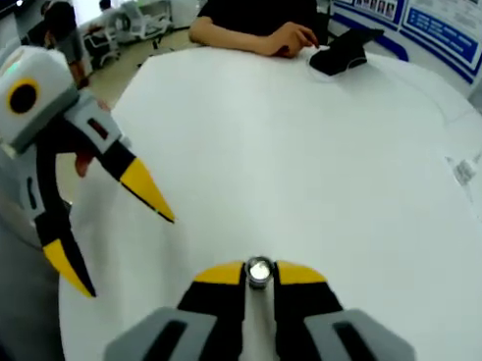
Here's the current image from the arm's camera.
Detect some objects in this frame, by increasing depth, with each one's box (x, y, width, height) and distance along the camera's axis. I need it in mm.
- gray office chair: [120, 1, 52, 47]; 1703 mm
- gray office chair: [106, 9, 32, 37]; 2587 mm

